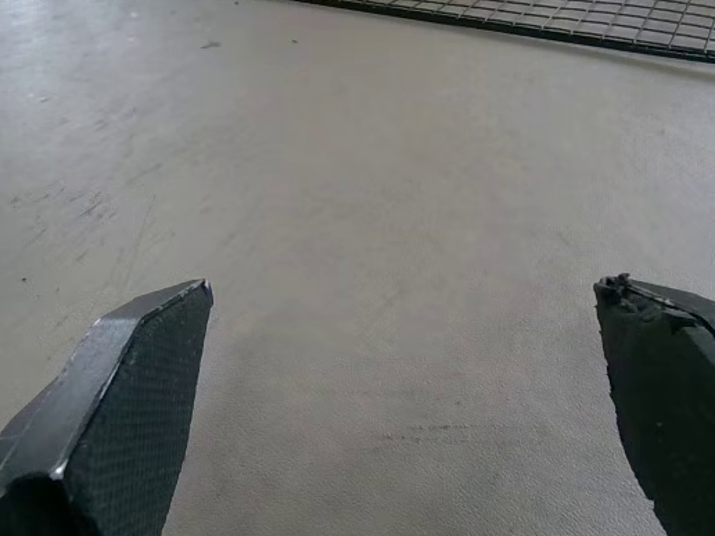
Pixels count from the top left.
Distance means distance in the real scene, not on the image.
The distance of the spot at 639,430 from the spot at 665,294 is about 21 millimeters.
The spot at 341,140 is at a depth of 182 millimeters.
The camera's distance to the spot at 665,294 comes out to 85 millimeters.
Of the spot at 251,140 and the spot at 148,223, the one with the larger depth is the spot at 251,140.
